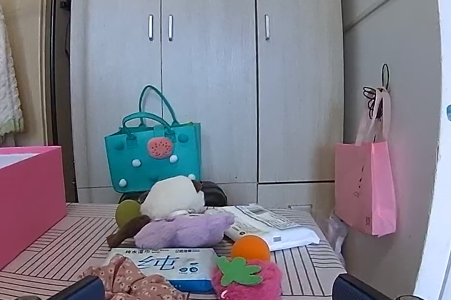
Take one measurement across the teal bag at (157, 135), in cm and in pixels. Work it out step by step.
Real size ≈ 31.5 cm
Endpoints: (105, 145), (200, 128)
Size in pixels = √((200 - 105)² + (145 - 128)²) = 97 px
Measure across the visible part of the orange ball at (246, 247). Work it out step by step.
Real size ≈ 3.7 cm
Endpoints: (232, 247), (269, 247)
Size in pixels = 269 - 232 = 37 px
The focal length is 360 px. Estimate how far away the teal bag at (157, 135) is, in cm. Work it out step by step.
Depth = focal length × real size / size in pixels = 360 × 31.5 / 97 = 116.9 cm
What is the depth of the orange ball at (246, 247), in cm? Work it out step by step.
Depth = focal length × real size / size in pixels = 360 × 3.7 / 37 = 36.0 cm
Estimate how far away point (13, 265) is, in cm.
35.9
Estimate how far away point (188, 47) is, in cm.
121.6
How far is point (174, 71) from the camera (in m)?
1.237
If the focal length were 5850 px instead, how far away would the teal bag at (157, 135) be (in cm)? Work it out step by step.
Depth = focal length × real size / size in pixels = 5850 × 31.5 / 97 = 1899.7 cm
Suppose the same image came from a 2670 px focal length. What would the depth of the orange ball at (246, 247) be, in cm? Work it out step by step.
Depth = focal length × real size / size in pixels = 2670 × 3.7 / 37 = 267.0 cm
